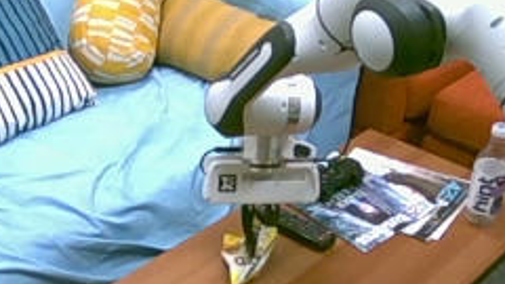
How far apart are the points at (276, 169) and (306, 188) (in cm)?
6.3
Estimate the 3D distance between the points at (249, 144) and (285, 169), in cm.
8.2
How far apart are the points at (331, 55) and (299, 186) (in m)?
0.364
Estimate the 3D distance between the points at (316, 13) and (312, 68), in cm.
7.5
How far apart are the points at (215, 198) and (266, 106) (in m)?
0.216
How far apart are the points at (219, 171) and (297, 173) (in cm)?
13.6
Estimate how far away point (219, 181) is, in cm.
140.0
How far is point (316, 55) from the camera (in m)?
1.105
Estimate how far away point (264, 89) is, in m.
1.180
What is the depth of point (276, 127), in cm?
127.9
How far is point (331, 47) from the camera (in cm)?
108.8
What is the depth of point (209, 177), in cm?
139.5
